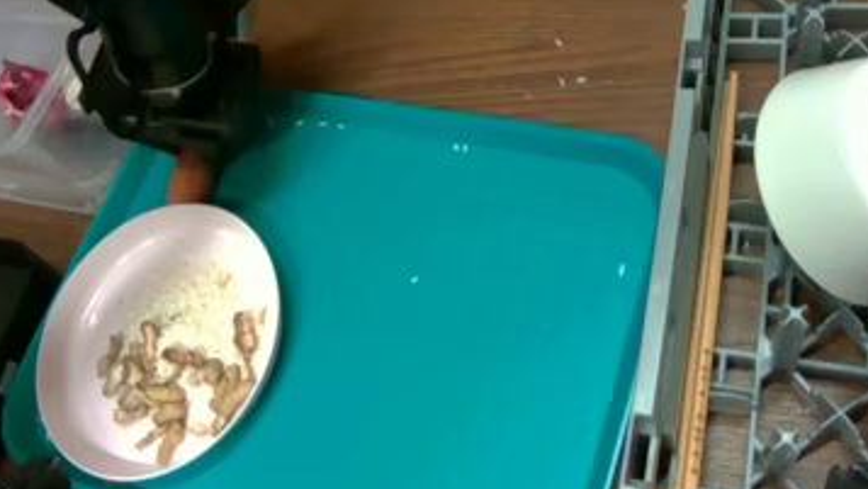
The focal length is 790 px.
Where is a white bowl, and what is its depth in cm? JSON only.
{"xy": [183, 244], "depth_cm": 55.7}
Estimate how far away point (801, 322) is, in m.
0.375
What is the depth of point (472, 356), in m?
0.466
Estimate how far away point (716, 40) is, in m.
0.480
